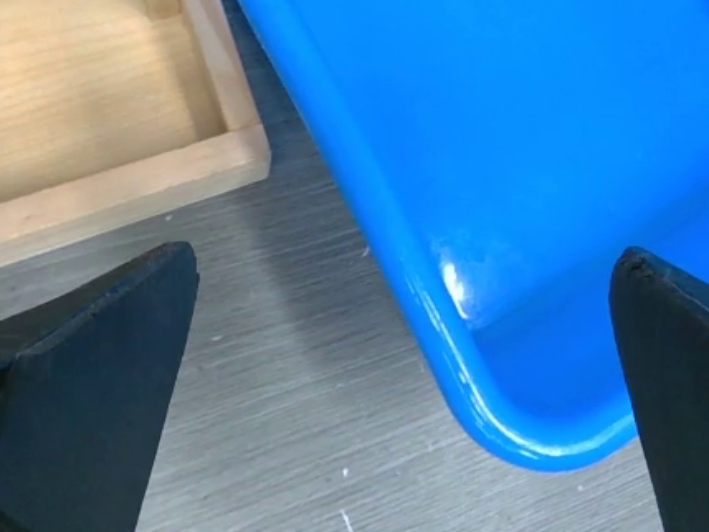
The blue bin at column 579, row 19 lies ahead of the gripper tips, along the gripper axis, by 0.265m.
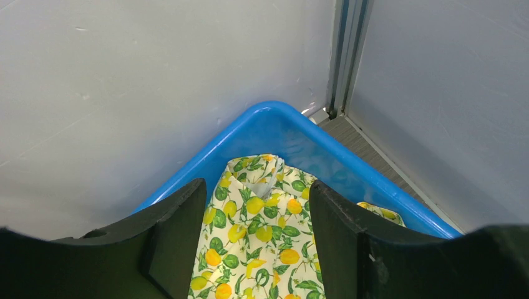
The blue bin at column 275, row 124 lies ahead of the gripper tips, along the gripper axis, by 0.183m.
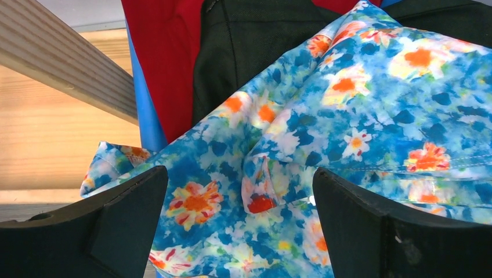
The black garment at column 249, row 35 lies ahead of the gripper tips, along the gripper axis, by 0.117m.
